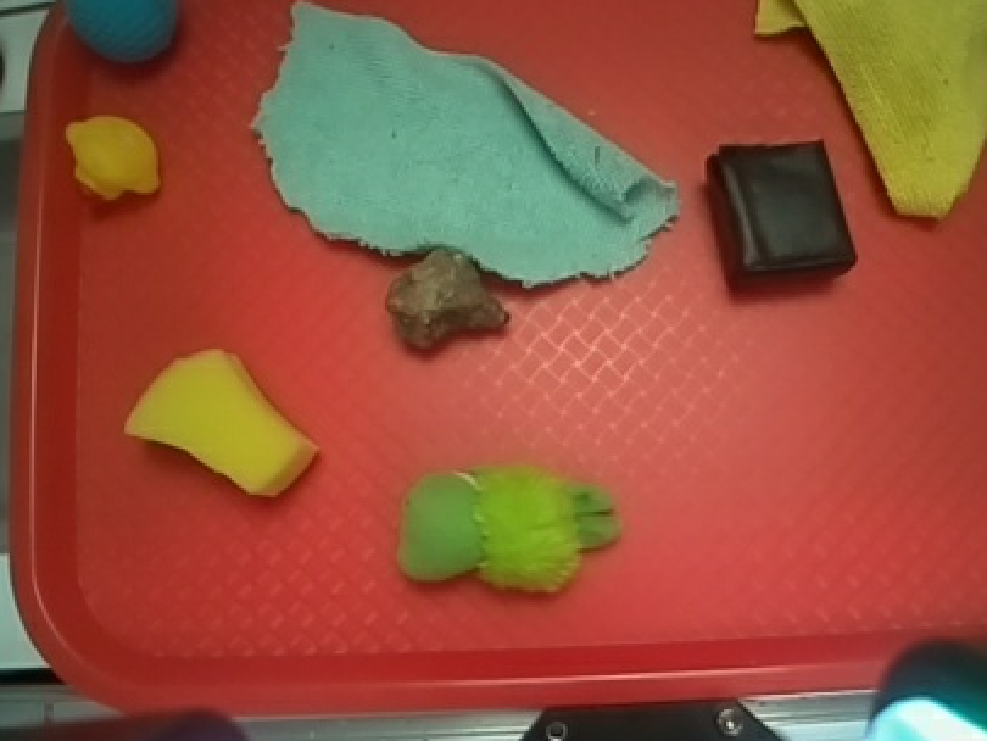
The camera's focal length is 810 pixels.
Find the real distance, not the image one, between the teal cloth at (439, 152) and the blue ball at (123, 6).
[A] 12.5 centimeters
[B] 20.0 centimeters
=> A
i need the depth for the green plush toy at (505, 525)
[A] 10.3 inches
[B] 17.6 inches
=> A
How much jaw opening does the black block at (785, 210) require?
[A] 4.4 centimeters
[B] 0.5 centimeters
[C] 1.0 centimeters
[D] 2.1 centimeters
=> A
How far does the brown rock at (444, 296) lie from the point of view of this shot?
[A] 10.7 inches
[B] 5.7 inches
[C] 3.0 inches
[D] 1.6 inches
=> A
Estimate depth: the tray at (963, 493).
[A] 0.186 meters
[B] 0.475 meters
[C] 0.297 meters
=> C
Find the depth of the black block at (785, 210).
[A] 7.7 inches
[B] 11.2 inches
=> B
